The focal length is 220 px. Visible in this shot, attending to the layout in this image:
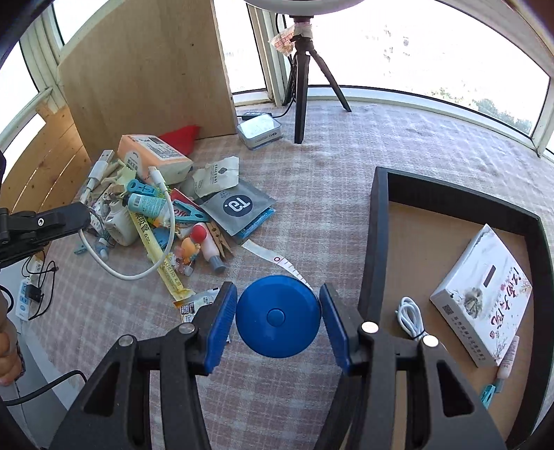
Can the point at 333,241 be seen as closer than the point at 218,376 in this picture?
No

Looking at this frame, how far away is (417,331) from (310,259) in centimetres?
13.7

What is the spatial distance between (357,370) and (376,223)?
16.0 cm

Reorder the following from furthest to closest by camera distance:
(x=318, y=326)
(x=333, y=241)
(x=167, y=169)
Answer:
(x=167, y=169) → (x=333, y=241) → (x=318, y=326)

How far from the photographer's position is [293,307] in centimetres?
10.4

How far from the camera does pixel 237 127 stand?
14.59 inches

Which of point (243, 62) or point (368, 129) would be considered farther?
point (243, 62)

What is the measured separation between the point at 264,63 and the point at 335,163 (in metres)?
0.287

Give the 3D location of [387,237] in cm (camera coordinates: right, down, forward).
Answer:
(10.1, 1.1, 17.8)

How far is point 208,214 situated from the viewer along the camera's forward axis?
270 mm

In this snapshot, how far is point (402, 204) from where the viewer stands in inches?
9.72

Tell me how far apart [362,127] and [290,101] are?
179 millimetres

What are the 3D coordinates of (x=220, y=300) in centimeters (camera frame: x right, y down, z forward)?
(-2.7, 3.6, 9.6)

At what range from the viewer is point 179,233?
26.2 centimetres

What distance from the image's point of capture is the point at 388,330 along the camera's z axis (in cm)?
17.2

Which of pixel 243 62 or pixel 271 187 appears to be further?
pixel 243 62

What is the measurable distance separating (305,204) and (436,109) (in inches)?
17.44

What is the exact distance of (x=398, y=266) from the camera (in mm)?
205

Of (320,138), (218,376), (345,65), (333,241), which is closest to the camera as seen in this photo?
(218,376)

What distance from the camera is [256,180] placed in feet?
1.025

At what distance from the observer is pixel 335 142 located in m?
0.337

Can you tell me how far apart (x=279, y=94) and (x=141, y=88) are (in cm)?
31.2

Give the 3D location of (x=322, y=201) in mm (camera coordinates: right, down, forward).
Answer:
(58, -30, 272)
